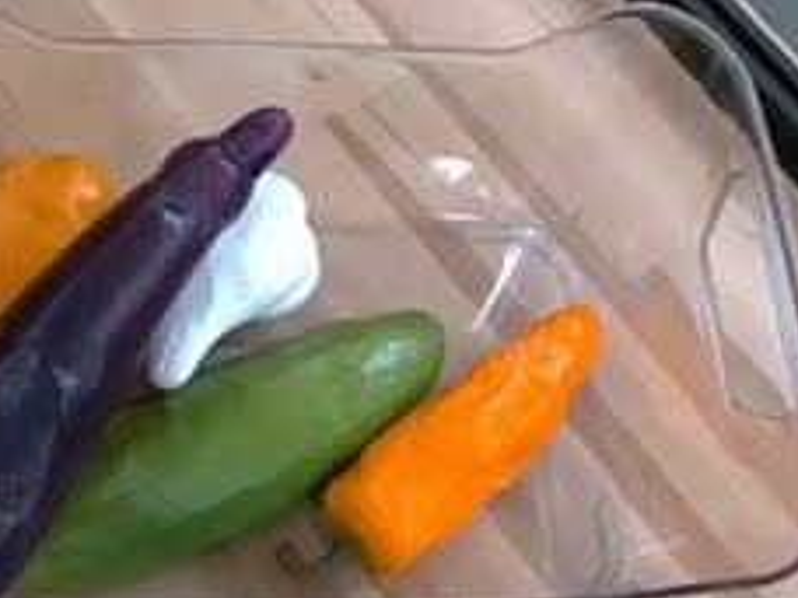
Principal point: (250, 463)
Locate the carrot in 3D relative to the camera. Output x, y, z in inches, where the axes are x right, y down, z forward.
(2.5, -0.3, 13.7)
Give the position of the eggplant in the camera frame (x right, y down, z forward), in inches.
(-2.1, -0.9, 11.5)
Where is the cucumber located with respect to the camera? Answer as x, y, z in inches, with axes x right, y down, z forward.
(-0.2, -0.3, 13.1)
